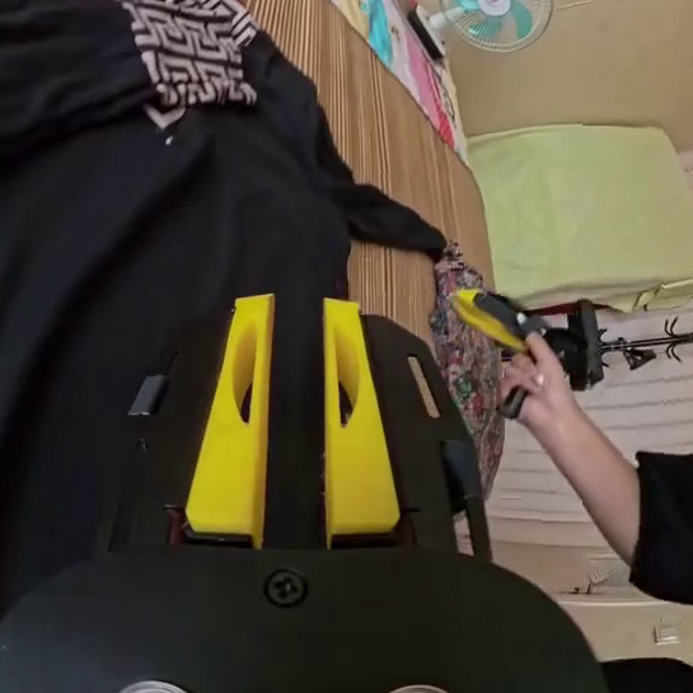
### What's the camera's distance to the spot at pixel x=70, y=537 (m)? Leave out the unit.
0.167

### How far does the camera sit from the spot at pixel x=112, y=417 (m)? Leave out the unit.
0.201

### what depth is the spot at pixel x=338, y=256 at
(Unit: m) Leave out the unit.
0.396

### Looking at this photo, what's the depth of the spot at pixel x=111, y=261 (m)? Leave out the unit.
0.201

### What is the distance between the camera and the spot at pixel x=618, y=294 (m)? Leave out the unit.
1.677

### how far is the spot at pixel x=618, y=294 from the spot at pixel x=544, y=127 in real life
(Unit: m) Leave out the unit.
1.031

### is the spot at pixel x=544, y=127 more distant from the lens than the spot at pixel x=509, y=507
no

### Not the pixel distance, the real one: how far is the spot at pixel x=111, y=261 from the spot at pixel x=70, y=537 (m)? Leave out the unit.
0.185

